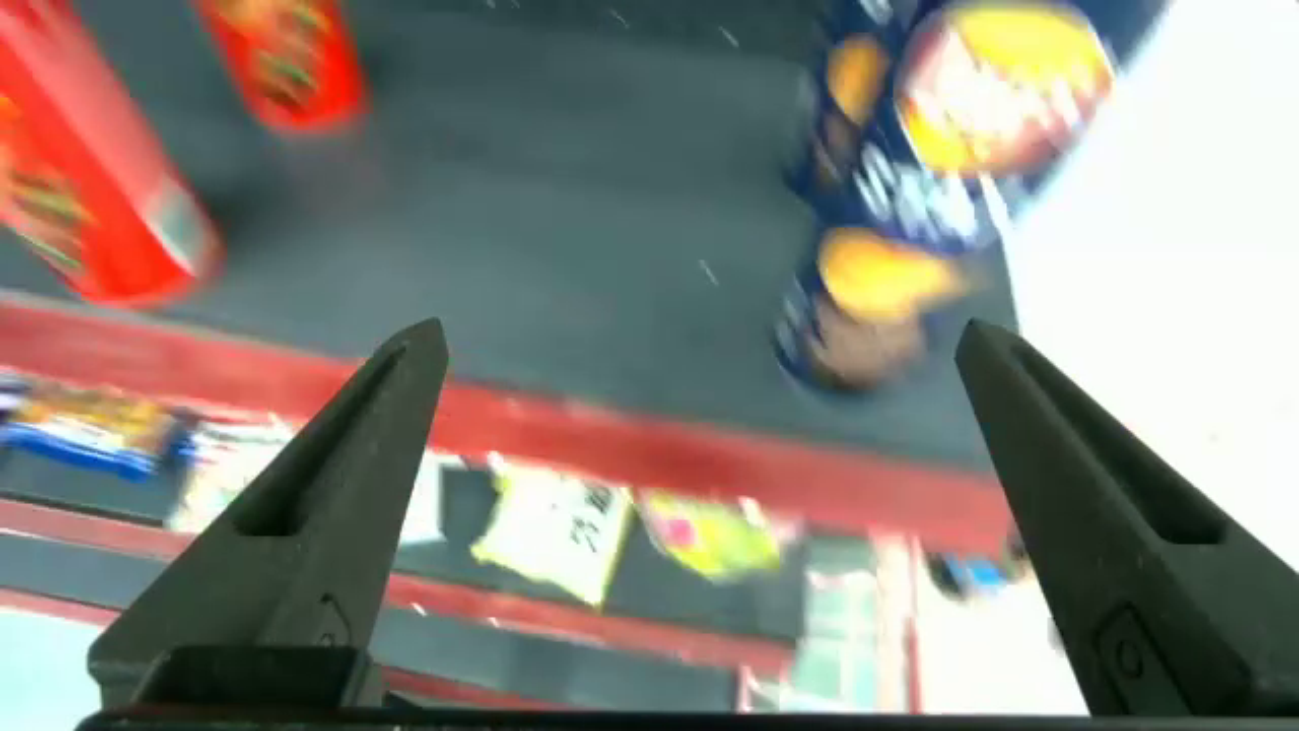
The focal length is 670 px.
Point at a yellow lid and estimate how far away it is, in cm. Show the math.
Pixel: (885, 281)
Edge pixels: (820, 258), (932, 300)
Apparent size = sqrt((932 - 820)**2 + (300 - 258)**2) = 120 px
Actual size ~ 4.2 cm
Distance = focal length * actual size / apparent size = 670 * 4.2 / 120 = 23.4 cm
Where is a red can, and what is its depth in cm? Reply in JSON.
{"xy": [287, 47], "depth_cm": 34.9}
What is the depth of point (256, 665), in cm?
6.3
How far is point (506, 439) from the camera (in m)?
0.31
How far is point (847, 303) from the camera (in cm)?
24.9
